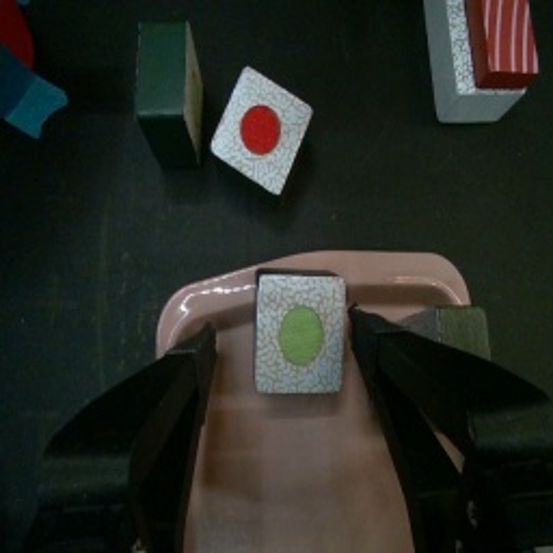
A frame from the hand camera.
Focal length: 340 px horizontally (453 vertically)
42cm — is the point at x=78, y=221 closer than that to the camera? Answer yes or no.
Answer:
Yes
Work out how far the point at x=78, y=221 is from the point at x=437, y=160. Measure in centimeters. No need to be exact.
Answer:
19cm
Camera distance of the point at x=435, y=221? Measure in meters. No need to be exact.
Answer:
The point at x=435, y=221 sits about 0.18m away.
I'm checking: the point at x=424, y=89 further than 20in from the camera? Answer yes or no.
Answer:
No
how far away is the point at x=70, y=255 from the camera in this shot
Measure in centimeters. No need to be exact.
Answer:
The depth is 16cm.
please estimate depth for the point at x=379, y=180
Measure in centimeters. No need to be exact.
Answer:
The depth is 18cm.
